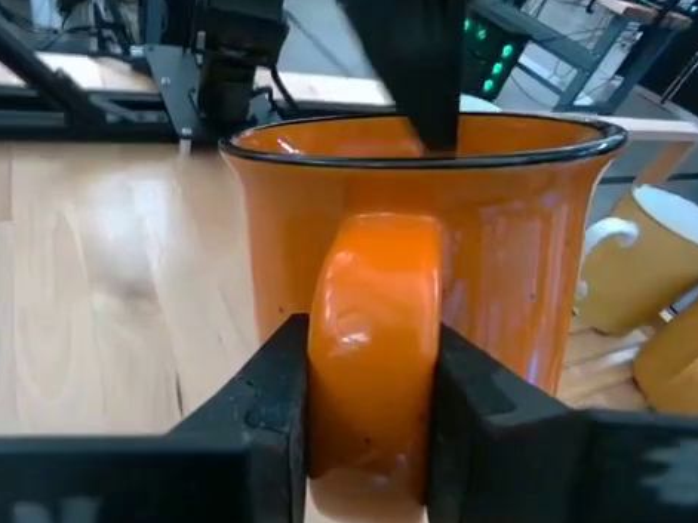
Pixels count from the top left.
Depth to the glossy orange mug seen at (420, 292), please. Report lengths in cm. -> ~8.7 centimetres.
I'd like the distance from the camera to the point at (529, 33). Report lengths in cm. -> ~334.8 centimetres.
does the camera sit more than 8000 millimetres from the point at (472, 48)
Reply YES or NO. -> NO.
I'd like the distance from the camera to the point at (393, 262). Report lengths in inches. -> ~3.6 inches.
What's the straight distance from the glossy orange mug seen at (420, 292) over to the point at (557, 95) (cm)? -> ~401.0 centimetres.
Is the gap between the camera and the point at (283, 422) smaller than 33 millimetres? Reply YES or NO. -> NO.
